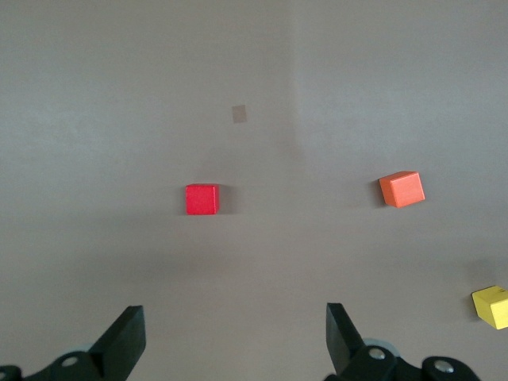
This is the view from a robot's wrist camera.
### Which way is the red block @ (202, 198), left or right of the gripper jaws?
Left, no doubt.

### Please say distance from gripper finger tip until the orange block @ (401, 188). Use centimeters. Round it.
Around 43cm to the orange block @ (401, 188).

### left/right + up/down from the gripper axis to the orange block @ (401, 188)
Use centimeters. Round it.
Go 25cm to the right and 4cm up.

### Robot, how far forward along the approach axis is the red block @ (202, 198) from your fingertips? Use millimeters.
344mm in the pointing direction.

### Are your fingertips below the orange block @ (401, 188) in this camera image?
Yes.

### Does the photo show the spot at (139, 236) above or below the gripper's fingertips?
In the photo, the spot at (139, 236) is above the gripper's fingertips.

